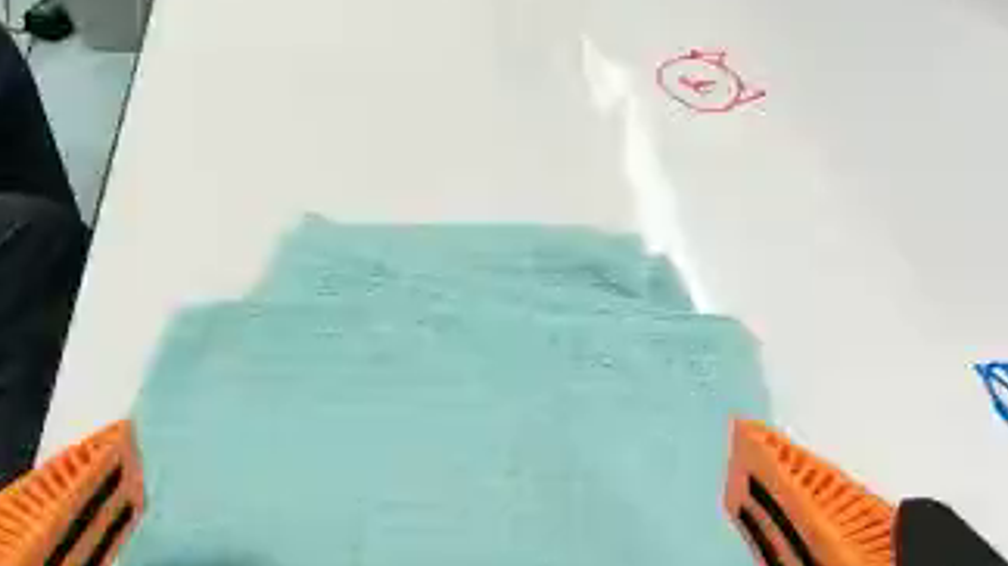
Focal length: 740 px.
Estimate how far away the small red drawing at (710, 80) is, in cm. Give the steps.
True size: about 4.1 cm
Edge pixels: (658, 80), (742, 80)
Apparent size = 742 - 658 = 84 px
Distance from the camera = focal length * true size / apparent size = 740 * 4.1 / 84 = 36.1 cm
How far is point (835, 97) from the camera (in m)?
0.355
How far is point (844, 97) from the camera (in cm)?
35.5
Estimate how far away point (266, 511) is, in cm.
21.4
